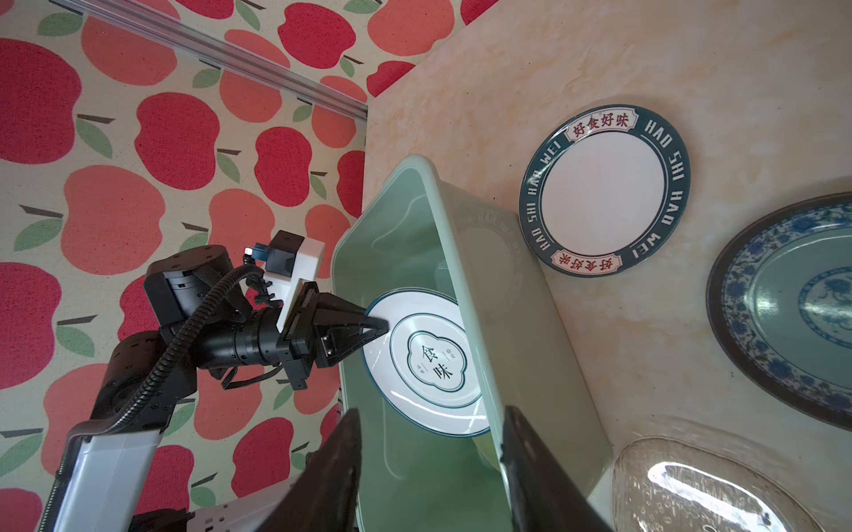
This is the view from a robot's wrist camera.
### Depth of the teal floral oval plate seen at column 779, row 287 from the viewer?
The camera is 9.3 in from the teal floral oval plate seen at column 779, row 287.

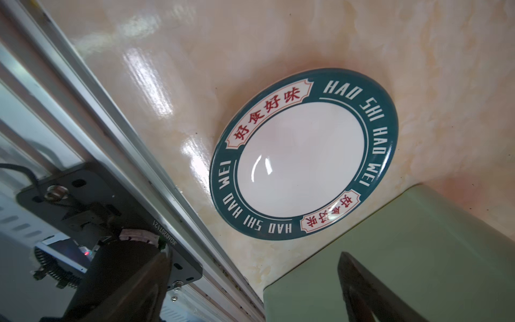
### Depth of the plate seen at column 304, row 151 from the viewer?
The camera is 6.7 in from the plate seen at column 304, row 151.

